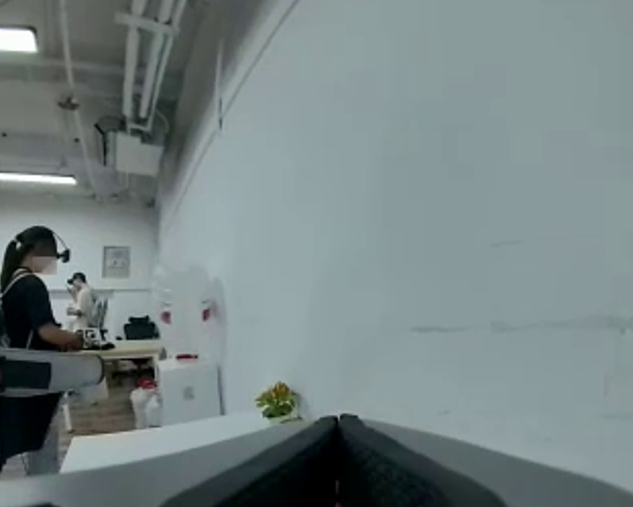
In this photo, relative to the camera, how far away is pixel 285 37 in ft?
3.213

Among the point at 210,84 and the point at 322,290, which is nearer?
the point at 322,290

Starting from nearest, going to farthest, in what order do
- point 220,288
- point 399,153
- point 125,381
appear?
point 399,153
point 220,288
point 125,381

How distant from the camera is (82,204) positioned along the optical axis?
14.210 feet

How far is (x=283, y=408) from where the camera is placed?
0.731 m

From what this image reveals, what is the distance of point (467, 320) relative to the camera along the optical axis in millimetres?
391

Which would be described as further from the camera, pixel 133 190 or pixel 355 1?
pixel 133 190

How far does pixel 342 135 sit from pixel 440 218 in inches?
13.17

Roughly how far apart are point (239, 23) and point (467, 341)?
6.422 ft

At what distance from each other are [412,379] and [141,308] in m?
5.339

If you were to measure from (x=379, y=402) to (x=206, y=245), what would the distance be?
1452mm

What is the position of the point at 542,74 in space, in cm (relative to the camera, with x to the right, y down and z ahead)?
(28.4, -23.4, 30.2)

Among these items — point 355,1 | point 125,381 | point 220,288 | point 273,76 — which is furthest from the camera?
point 125,381

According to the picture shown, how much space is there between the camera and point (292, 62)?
3.011 feet

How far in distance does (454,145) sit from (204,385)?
4.771 ft

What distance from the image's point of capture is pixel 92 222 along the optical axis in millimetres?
4404

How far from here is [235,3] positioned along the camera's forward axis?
1636 mm

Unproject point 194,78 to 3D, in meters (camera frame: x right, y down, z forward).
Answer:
(-1.071, -1.513, 2.393)

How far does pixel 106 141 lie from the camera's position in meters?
2.817

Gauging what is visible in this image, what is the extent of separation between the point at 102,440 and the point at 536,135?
1135 millimetres

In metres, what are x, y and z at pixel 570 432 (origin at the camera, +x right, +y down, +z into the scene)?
(0.289, 0.206, 0.251)

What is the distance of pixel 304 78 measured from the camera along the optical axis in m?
0.839

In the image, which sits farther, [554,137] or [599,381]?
[554,137]
